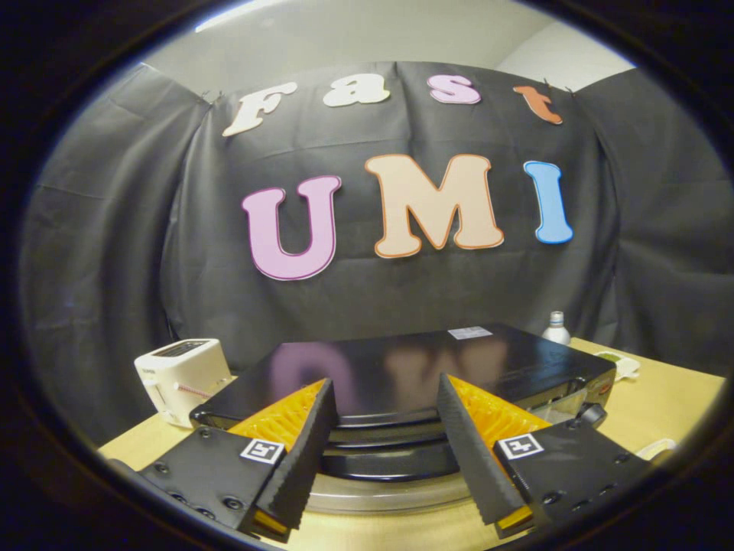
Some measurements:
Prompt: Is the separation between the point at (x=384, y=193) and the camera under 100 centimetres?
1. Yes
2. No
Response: 1

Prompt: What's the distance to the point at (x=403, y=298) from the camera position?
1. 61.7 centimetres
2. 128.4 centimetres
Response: 1

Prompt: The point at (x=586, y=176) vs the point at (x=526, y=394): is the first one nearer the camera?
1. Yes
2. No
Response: 2

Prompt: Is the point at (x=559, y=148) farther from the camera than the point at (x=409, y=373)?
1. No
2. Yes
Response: 2

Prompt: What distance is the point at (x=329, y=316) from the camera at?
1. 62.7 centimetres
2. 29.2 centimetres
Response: 1

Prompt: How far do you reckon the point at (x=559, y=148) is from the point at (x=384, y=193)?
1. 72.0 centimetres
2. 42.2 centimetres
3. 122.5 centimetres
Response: 1

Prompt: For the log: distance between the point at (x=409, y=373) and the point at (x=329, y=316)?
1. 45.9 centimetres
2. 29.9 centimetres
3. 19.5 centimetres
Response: 1

